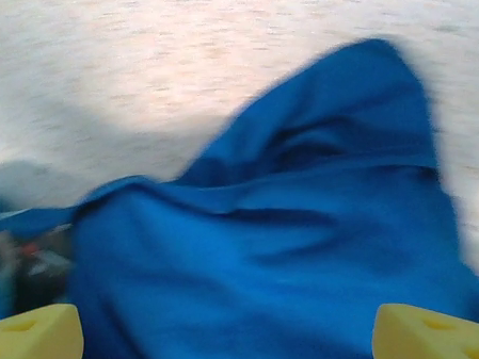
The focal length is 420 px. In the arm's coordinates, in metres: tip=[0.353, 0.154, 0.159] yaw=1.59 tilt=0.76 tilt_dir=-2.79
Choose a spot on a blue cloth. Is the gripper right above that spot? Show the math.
Blue cloth: at (229, 283)
Where the gripper would land: (293, 300)
Gap right in the image ≈ -0.028 m
Gap up in the image ≈ 0.008 m
Image right, in the arm's axes = (cos(yaw), sin(yaw)) = (cos(1.59), sin(1.59)) = (-0.019, 1.000)
Image up, in the arm's axes = (-sin(yaw), cos(yaw)) = (-1.000, -0.019)
Move = gap right × image right + gap up × image up = -0.028 × (-0.019, 1.000) + 0.008 × (-1.000, -0.019) = (-0.007, -0.028) m
Goal = tip + move = (0.353, 0.154) + (-0.007, -0.028) = (0.346, 0.126) m
Length of the move = √((-0.007)² + (-0.028)²) = 0.029 m
Lined up (within 0.02 m)? 0.029 ≥ 0.02, so no
